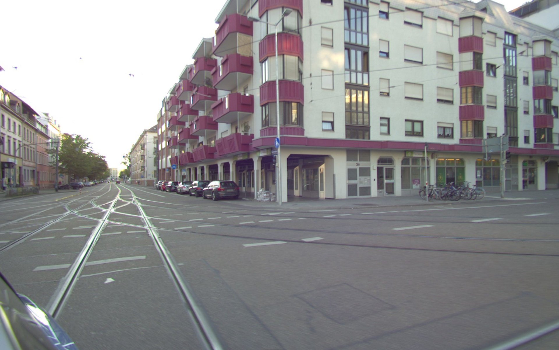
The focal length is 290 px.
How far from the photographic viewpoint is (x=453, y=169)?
24.5 metres

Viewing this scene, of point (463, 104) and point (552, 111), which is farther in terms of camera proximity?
point (552, 111)

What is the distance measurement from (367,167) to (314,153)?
4.35m

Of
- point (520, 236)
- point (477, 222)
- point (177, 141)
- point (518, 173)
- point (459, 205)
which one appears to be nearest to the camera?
point (520, 236)

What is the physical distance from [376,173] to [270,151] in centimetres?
788

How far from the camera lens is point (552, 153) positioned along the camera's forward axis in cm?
2759

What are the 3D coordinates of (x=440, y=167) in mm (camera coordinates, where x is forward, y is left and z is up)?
(23372, -13280, 474)

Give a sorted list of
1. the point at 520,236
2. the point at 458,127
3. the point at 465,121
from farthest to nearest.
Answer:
the point at 465,121
the point at 458,127
the point at 520,236

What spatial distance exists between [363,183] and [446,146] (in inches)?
300

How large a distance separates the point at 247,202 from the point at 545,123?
29805mm

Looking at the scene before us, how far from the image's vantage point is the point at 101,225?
398 inches

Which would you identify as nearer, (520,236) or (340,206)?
(520,236)

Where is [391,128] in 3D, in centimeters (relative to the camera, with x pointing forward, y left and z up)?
(2138, -854, 327)

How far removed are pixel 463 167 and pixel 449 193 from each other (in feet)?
31.5

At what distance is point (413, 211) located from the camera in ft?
42.3

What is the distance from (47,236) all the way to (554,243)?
12554mm

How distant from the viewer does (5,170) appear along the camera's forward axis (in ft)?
128

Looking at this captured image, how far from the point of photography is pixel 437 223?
30.6ft

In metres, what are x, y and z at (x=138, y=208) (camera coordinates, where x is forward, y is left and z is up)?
(16.37, 7.71, -1.88)

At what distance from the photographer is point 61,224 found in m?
10.5

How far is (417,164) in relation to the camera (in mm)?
24132

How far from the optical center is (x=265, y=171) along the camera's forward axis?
91.9ft

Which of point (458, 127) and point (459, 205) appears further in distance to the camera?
point (458, 127)
